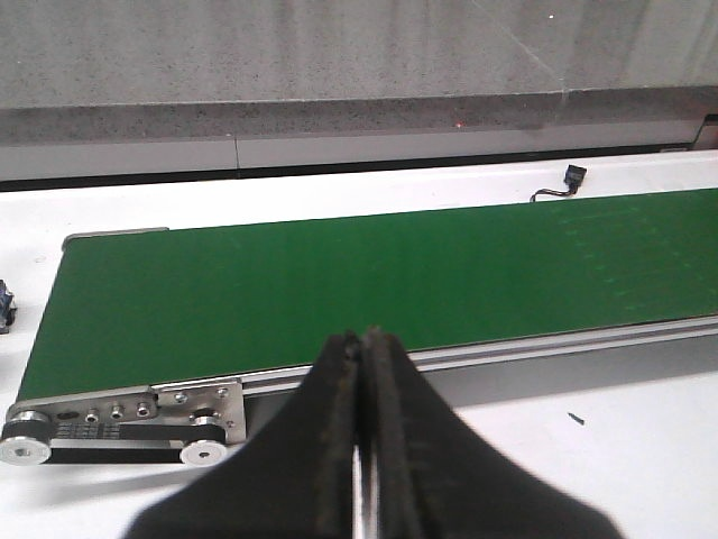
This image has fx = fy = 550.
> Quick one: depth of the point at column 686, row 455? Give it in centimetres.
39.2 centimetres
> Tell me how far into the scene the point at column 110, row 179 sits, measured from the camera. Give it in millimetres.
609 millimetres
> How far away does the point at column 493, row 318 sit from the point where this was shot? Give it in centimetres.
38.9 centimetres
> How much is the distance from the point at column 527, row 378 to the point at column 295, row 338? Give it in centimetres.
19.6 centimetres
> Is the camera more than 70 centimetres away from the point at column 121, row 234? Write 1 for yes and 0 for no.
0
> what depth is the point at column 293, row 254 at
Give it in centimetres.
42.9 centimetres
